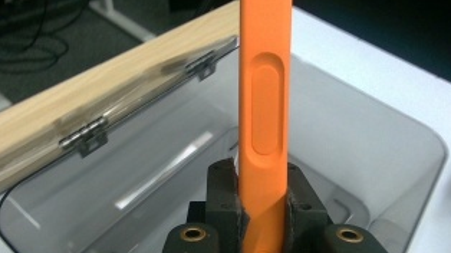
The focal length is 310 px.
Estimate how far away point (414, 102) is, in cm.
40.1
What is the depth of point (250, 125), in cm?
8.1
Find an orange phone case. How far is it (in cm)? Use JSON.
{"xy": [264, 7], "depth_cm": 7.6}
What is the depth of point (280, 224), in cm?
8.4
